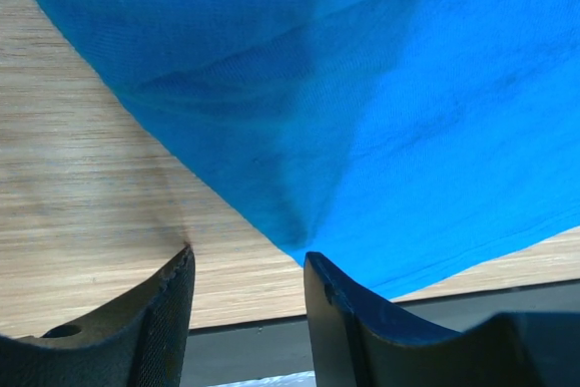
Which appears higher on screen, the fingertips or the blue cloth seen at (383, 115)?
the blue cloth seen at (383, 115)
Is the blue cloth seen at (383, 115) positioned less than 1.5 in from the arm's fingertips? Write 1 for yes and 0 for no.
0
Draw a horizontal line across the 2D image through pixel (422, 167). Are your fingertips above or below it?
below
